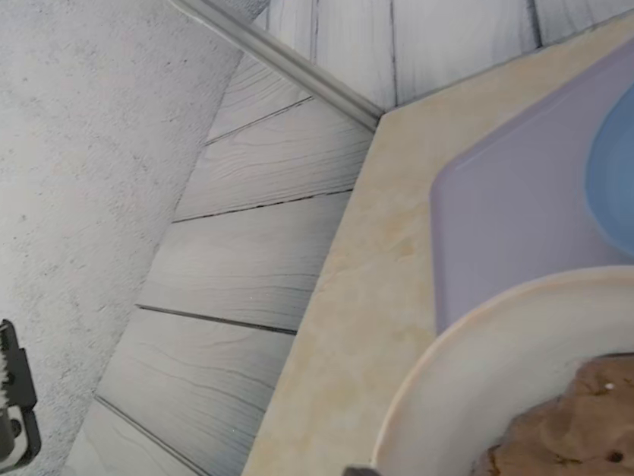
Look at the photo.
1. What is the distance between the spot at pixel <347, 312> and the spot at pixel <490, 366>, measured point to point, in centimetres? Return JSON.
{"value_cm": 37.0}
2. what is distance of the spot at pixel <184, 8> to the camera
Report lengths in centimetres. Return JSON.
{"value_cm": 71.4}
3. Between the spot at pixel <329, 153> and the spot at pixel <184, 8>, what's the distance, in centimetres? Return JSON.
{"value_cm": 30.5}
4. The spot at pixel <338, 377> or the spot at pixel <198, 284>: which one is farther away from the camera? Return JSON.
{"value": "spot at pixel <198, 284>"}
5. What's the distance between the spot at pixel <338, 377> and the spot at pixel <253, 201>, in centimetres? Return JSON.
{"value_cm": 27.4}
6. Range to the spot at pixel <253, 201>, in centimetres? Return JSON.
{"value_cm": 79.0}
